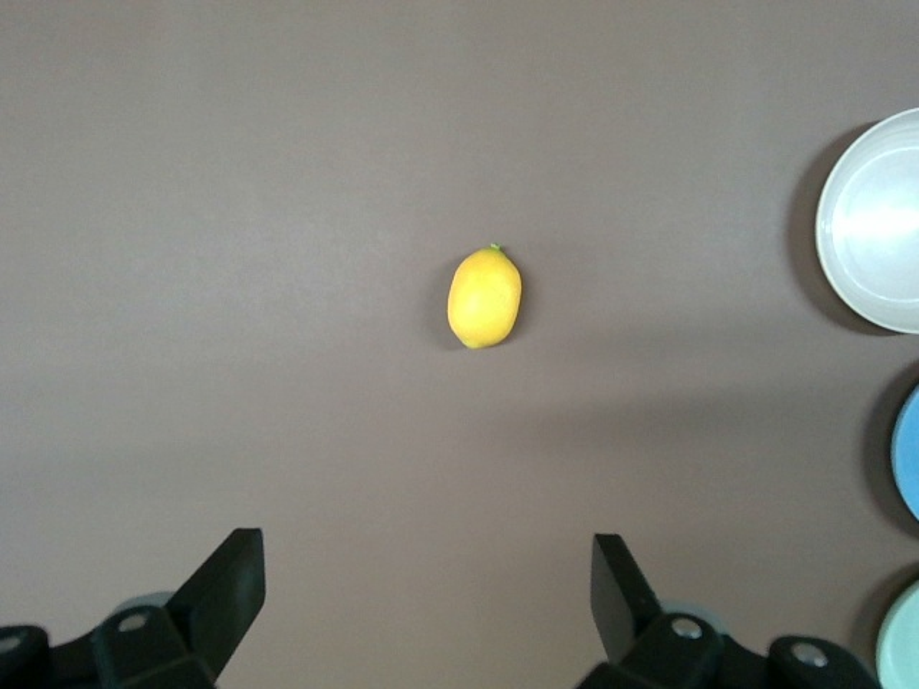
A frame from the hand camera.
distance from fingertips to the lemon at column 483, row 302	12 inches
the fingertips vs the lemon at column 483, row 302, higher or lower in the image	lower
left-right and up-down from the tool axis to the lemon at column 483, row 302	right: 1 inch / up: 3 inches
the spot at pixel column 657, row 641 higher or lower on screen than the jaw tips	lower
